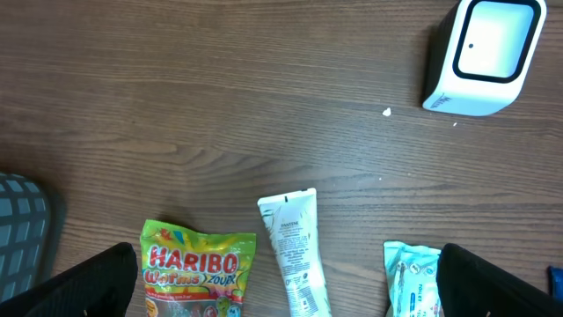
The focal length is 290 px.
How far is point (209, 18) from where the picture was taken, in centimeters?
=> 40.9 centimeters
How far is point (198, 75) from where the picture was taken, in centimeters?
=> 40.3 centimeters
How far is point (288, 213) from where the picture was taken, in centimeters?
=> 36.1 centimeters
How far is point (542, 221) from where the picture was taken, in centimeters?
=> 36.1 centimeters
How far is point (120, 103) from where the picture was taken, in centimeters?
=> 40.7 centimeters
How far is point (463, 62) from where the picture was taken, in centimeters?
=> 31.4 centimeters
